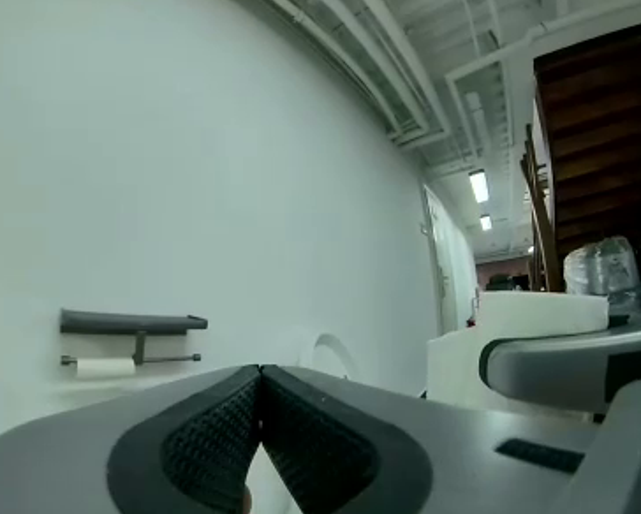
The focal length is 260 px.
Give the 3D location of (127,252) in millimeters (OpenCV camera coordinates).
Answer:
(-429, -4, 497)

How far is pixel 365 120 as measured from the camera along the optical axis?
1.922 metres

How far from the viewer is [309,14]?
46.57 inches

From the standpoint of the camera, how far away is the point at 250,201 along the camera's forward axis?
841mm

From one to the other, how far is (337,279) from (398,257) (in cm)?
87.3

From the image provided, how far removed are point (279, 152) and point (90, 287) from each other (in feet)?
2.704

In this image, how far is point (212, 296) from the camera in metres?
0.672

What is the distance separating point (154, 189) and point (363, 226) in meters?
1.151

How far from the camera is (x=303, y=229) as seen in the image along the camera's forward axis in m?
1.053

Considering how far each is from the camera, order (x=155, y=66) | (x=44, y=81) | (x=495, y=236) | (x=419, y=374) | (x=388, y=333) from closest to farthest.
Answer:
1. (x=44, y=81)
2. (x=155, y=66)
3. (x=388, y=333)
4. (x=419, y=374)
5. (x=495, y=236)

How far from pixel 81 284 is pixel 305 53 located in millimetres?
1689

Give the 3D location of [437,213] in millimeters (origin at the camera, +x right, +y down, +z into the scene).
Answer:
(1456, -511, 3267)

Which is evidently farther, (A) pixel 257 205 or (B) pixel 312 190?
(B) pixel 312 190

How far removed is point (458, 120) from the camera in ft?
8.761

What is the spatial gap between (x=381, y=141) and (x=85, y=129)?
2095 mm

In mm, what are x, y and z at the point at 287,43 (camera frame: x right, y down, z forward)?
(-128, -1214, 1247)

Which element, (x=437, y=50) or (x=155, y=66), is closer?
(x=155, y=66)

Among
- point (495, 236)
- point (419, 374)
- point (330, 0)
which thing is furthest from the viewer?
point (495, 236)

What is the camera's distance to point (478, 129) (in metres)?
2.395

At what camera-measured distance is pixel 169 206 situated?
59.9cm

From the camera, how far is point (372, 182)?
175.0 cm

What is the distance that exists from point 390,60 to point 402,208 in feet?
3.672
